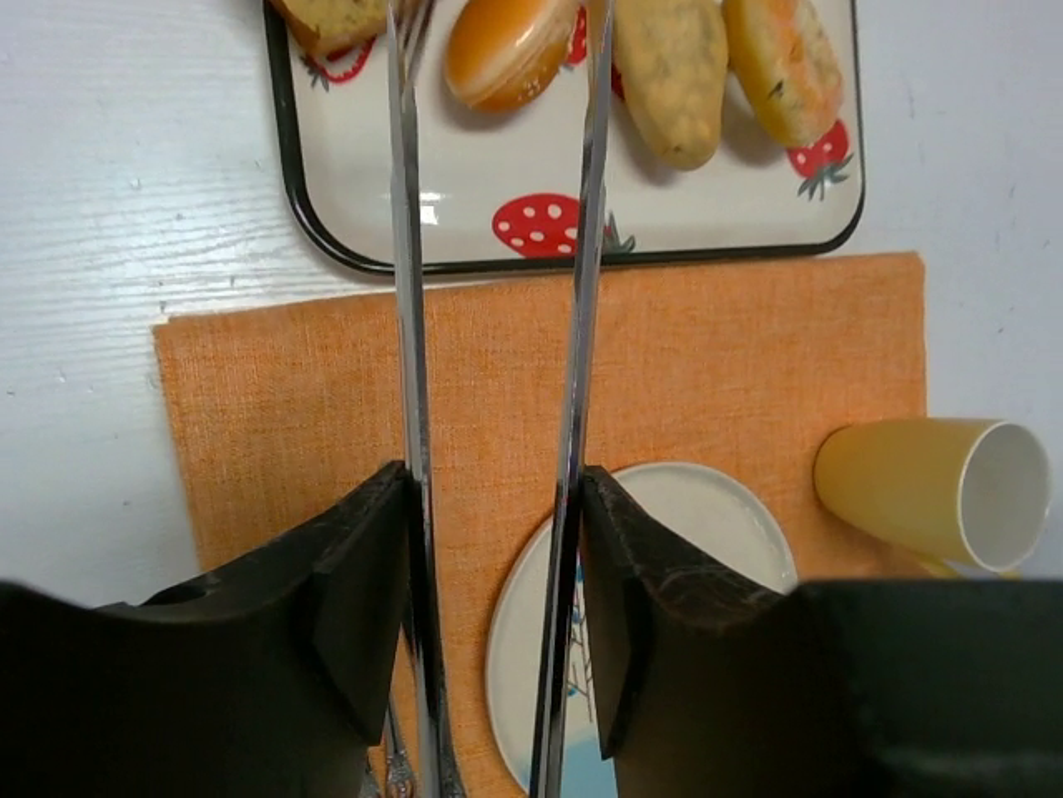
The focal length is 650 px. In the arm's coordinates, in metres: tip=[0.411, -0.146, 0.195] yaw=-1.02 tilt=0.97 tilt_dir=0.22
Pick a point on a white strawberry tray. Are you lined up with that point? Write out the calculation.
White strawberry tray: pixel (500, 178)
Going straight down, the gripper lands at: (356, 443)
Error right in the image ≈ 0.072 m
Error up in the image ≈ 0.133 m
Image right, in the arm's axes = (cos(yaw), sin(yaw)) = (cos(-1.02), sin(-1.02)) = (0.523, -0.852)
Image up, in the arm's axes = (-sin(yaw), cos(yaw)) = (0.852, 0.523)
Move = error right × image right + error up × image up = 0.072 × (0.523, -0.852) + 0.133 × (0.852, 0.523) = (0.151, 0.008) m
New position = tip + move = (0.411, -0.146) + (0.151, 0.008) = (0.562, -0.138) m
Length of the move = √(0.151² + 0.008²) = 0.151 m
Lined up (within 0.02 m)? 0.151 ≥ 0.02, so no
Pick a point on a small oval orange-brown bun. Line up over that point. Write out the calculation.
Small oval orange-brown bun: pixel (507, 49)
Going straight down, the gripper lands at: (356, 443)
Error right in the image ≈ 0.055 m
Error up in the image ≈ 0.173 m
Image right, in the arm's axes = (cos(yaw), sin(yaw)) = (cos(-1.02), sin(-1.02)) = (0.523, -0.852)
Image up, in the arm's axes = (-sin(yaw), cos(yaw)) = (0.852, 0.523)
Move = error right × image right + error up × image up = 0.055 × (0.523, -0.852) + 0.173 × (0.852, 0.523) = (0.176, 0.044) m
New position = tip + move = (0.411, -0.146) + (0.176, 0.044) = (0.587, -0.102) m
Length of the move = √(0.176² + 0.044²) = 0.181 m
Lined up before the move (within 0.02 m)? 0.181 ≥ 0.02, so no
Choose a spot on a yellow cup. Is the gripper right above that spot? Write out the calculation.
Yellow cup: pixel (950, 489)
Going straight down, the gripper lands at: (356, 443)
Error right in the image ≈ 0.283 m
Error up in the image ≈ -0.025 m
Image right, in the arm's axes = (cos(yaw), sin(yaw)) = (cos(-1.02), sin(-1.02)) = (0.523, -0.852)
Image up, in the arm's axes = (-sin(yaw), cos(yaw)) = (0.852, 0.523)
Move = error right × image right + error up × image up = 0.283 × (0.523, -0.852) + (-0.025) × (0.852, 0.523) = (0.127, -0.254) m
New position = tip + move = (0.411, -0.146) + (0.127, -0.254) = (0.538, -0.400) m
Length of the move = √(0.127² + (-0.254)²) = 0.284 m
Lined up (within 0.02 m)? 0.284 ≥ 0.02, so no
